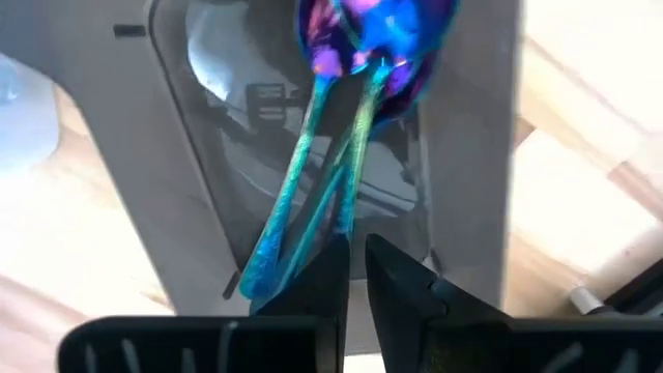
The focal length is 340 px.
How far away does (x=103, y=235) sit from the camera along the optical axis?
22.0 centimetres

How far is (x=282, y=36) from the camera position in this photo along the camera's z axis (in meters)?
0.16

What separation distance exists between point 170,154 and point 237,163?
4.0 centimetres

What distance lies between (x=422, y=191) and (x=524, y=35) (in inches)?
3.61

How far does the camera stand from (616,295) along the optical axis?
212mm

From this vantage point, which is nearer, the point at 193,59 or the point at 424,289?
the point at 424,289

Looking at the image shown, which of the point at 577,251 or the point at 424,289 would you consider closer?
the point at 424,289

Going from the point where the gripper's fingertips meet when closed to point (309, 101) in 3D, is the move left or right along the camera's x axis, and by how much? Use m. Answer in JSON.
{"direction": "left", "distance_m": 0.022}

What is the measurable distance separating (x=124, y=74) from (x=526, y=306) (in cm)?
28.0

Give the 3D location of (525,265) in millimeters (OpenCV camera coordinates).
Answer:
(122, 49, 209)

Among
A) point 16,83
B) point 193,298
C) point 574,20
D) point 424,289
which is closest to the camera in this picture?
point 424,289

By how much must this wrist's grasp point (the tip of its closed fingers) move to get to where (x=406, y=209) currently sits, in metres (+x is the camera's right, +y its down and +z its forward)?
(0.033, -0.006, 0.086)

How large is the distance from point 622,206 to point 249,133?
217 mm

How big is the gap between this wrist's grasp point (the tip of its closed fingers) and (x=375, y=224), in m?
0.09

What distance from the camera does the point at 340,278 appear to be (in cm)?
7.4

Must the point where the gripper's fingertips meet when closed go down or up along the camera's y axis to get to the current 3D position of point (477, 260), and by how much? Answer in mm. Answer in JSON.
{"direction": "down", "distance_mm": 26}

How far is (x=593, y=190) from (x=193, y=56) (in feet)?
0.76

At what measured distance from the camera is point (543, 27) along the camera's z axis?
16.1 centimetres

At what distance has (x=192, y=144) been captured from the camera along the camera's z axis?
0.19 m

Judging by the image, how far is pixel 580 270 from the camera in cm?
20.8

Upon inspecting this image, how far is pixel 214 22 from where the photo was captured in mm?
162

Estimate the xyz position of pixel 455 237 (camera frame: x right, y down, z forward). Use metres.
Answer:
(0.075, 0.030, 0.201)

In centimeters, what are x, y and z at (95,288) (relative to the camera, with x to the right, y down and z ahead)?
(-17.0, 7.2, 23.9)

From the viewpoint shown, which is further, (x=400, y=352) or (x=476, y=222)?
(x=476, y=222)

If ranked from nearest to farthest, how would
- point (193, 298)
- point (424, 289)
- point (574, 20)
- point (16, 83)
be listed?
point (424, 289) → point (574, 20) → point (16, 83) → point (193, 298)

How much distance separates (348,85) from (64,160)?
0.18 metres

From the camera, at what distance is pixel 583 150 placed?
182mm
